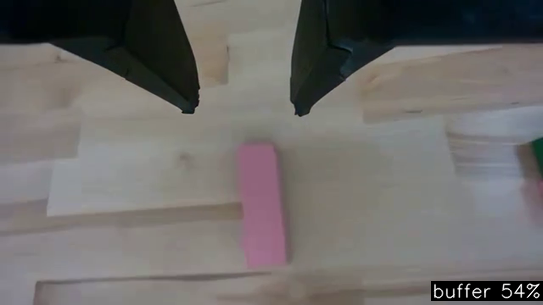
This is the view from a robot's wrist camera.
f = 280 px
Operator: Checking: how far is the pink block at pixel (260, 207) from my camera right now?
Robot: 0.18 m
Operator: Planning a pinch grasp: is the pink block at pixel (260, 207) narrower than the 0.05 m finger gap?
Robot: yes
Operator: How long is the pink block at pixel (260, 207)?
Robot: 0.08 m
